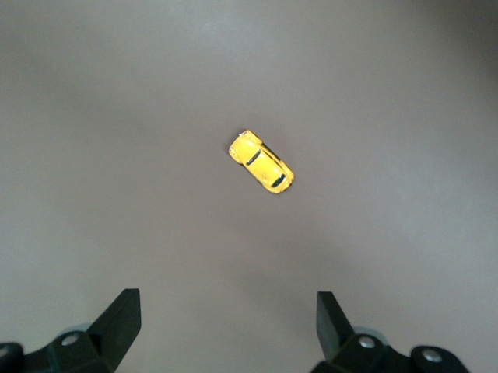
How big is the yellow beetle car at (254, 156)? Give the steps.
Actual span ≈ 10.7 cm
Edge pixels: (235, 138), (287, 188)
Span in the image = √((287 - 235)² + (188 - 138)²) = 72 px
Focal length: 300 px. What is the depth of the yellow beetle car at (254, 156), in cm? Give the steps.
Distance from the camera = focal length × actual span / span in the image = 300 × 10.7 / 72 = 44.6 cm
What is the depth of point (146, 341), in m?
0.551
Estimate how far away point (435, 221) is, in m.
0.469
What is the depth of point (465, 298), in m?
0.492
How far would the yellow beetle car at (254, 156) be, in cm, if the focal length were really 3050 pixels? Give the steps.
Distance from the camera = focal length × actual span / span in the image = 3050 × 10.7 / 72 = 453.3 cm
